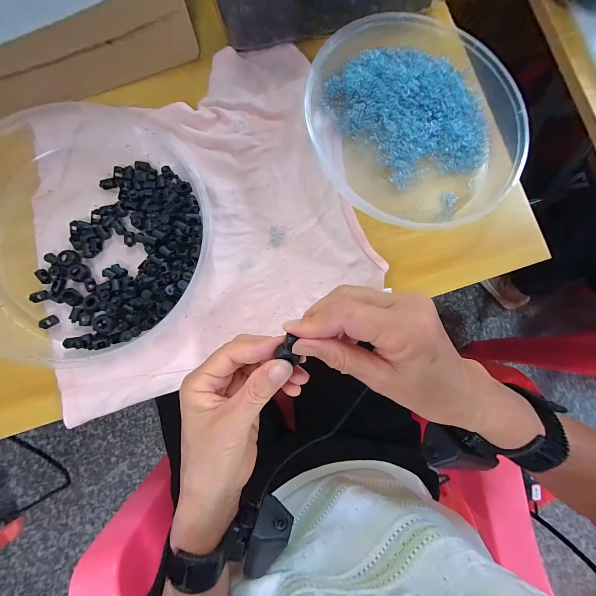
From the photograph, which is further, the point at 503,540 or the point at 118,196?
the point at 503,540

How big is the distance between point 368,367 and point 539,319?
100.8 cm

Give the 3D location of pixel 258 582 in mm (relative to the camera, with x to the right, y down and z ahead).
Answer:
(-34, 244, 242)

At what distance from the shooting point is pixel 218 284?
0.934ft

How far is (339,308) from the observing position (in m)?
0.167

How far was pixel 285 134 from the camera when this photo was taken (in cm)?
30.1

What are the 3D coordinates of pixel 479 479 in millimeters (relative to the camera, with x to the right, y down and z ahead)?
(211, 210, 330)

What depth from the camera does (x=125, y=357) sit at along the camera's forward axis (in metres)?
0.272

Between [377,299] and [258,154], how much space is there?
22.3 cm

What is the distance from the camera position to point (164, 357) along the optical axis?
27.2 centimetres

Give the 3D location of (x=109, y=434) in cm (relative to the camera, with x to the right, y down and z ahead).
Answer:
(-50.4, 36.4, 74.1)

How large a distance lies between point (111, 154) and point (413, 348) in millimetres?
337

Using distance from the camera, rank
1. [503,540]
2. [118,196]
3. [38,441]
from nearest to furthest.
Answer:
[118,196] → [503,540] → [38,441]

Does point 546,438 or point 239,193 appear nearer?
point 546,438

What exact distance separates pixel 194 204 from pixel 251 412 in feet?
0.648

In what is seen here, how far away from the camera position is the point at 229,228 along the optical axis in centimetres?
28.9

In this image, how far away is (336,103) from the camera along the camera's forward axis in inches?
11.80

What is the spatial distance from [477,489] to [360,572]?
0.198m

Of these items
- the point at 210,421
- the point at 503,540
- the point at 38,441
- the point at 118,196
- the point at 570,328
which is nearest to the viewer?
the point at 210,421

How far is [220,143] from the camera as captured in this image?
29.9 centimetres

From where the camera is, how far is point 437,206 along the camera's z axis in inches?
12.08

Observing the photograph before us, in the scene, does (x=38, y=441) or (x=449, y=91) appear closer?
(x=449, y=91)

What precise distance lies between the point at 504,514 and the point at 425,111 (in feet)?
1.502
